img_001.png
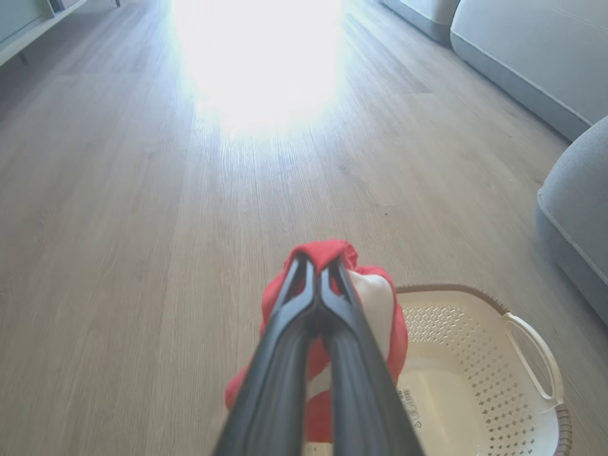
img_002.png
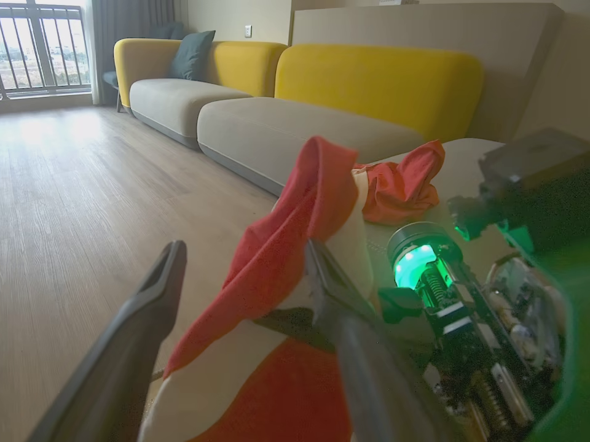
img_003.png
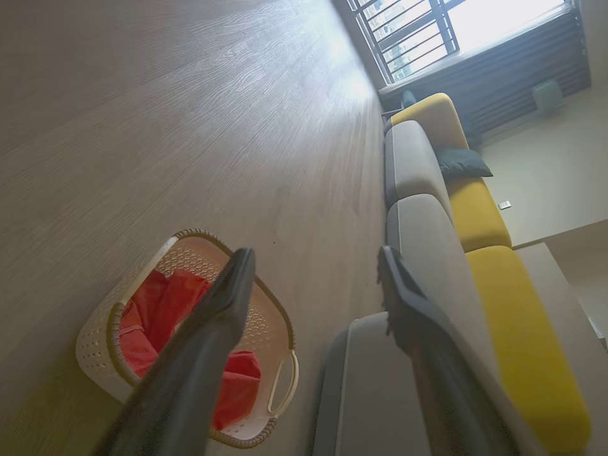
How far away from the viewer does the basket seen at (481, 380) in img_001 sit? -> 0.444 metres
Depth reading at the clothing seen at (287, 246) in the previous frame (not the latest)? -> 0.132 metres
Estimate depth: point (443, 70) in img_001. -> 1.332 metres
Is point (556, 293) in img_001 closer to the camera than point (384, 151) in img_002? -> yes
